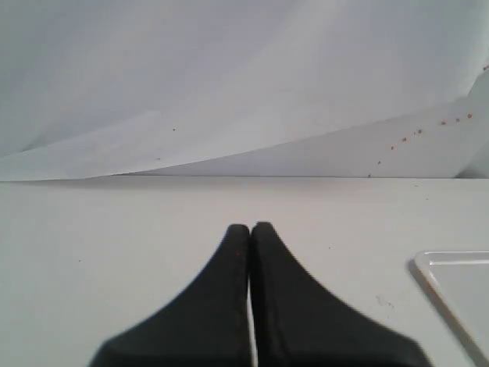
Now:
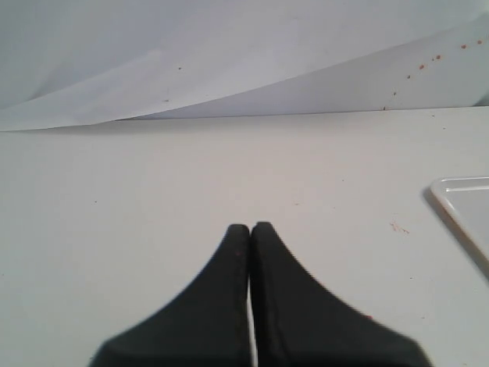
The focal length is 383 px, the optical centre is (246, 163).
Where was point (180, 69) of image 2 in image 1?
[176, 129]
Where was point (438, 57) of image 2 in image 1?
[419, 131]
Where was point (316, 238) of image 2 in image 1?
hidden
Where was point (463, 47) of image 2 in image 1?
[443, 123]
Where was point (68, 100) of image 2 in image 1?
[63, 153]
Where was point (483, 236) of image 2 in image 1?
[465, 313]
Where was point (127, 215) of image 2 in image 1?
[113, 275]
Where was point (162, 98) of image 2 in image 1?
[157, 156]
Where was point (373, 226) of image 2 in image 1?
[359, 298]
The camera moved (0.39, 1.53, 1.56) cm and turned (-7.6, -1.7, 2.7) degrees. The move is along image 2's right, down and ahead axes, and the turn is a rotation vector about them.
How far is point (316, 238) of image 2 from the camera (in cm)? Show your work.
Same point in image 1: hidden, so can't triangulate
Depth by eye ≈ 40.3 cm
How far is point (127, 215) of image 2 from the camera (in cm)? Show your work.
Same point in image 1: (113, 275)
Lens distortion: small
Without the rotation = (113, 275) rotated by (7.6, 1.7, -2.7) degrees = (133, 226)
Shift in y = 226 - 215 = 11 px
Pixels from centre = 226 - 163 = 63 px
Depth = (focal length * move down - pixels from centre * move ahead) / shift = (383 * 1.53 - 63 * 1.56) / 11 = (585.99 - 98.28) / 11 = 487.71 / 11 = 44.3 cm
